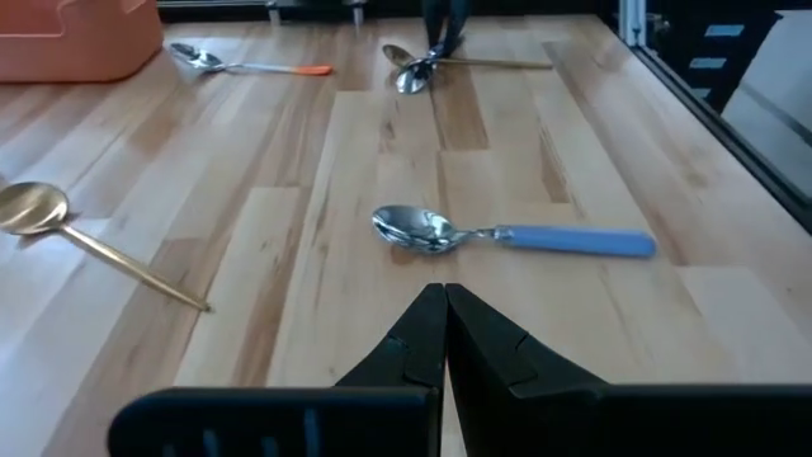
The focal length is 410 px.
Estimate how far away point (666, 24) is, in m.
0.534
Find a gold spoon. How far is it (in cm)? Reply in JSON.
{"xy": [32, 201], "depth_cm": 26.4}
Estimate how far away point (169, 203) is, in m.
0.283
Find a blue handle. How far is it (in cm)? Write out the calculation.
Location: (629, 243)
Endpoints: (496, 235), (655, 244)
Apparent size = √((655 - 496)² + (244 - 235)²) = 159 px
True size ≈ 9.4 cm
Distance = focal length · true size / apparent size = 410 · 9.4 / 159 = 24.2 cm
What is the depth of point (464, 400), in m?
0.083
